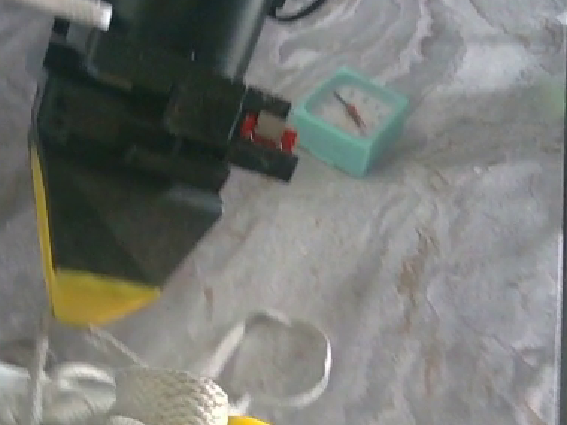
object width the teal square clock: 2.7 inches
the teal square clock z distance from camera: 15.8 inches
